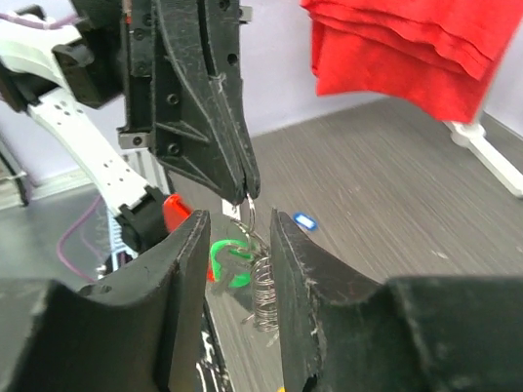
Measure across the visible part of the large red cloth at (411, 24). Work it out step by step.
Physical size ≈ 30.3 cm
Endpoints: (301, 3), (508, 43)
Apparent size = √((508 - 301)² + (43 - 3)²) = 211 px
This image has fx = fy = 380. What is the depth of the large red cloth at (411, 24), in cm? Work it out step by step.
Depth = focal length · physical size / apparent size = 380 · 30.3 / 211 = 54.6 cm
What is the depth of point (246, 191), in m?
0.187
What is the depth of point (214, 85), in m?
0.203
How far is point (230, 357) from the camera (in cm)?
53.2
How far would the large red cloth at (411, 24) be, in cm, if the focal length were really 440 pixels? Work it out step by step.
Depth = focal length · physical size / apparent size = 440 · 30.3 / 211 = 63.2 cm
